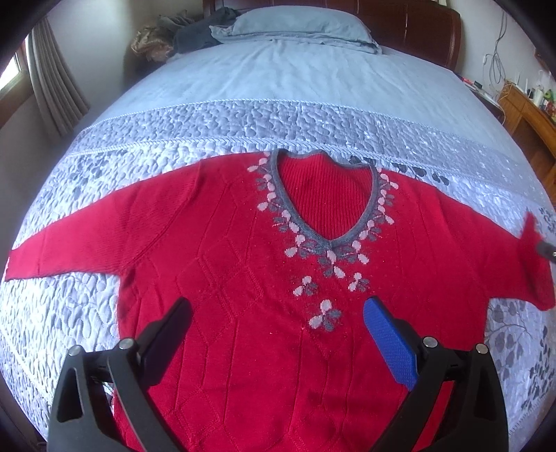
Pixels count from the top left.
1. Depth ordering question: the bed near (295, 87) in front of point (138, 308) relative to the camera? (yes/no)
no
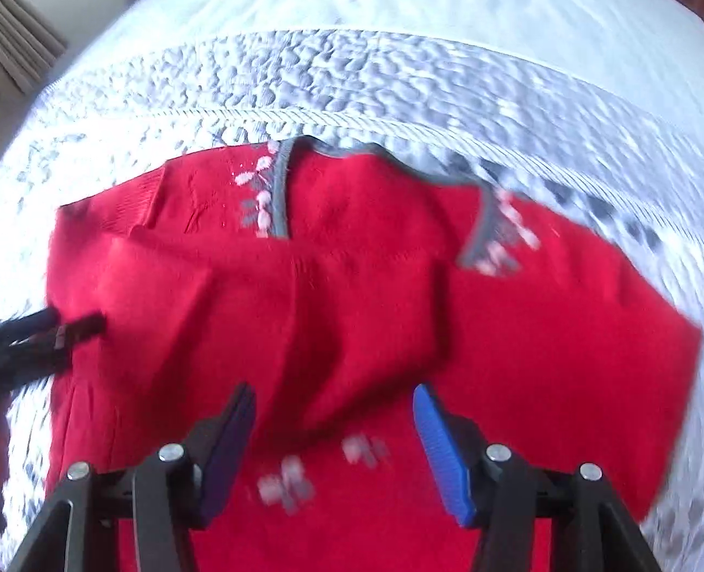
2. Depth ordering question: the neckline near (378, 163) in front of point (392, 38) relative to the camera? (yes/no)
yes
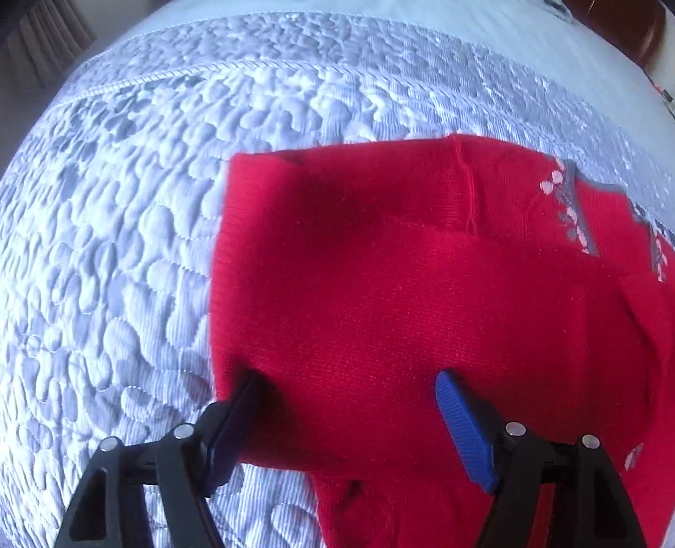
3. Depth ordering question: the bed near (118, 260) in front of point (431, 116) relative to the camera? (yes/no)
yes
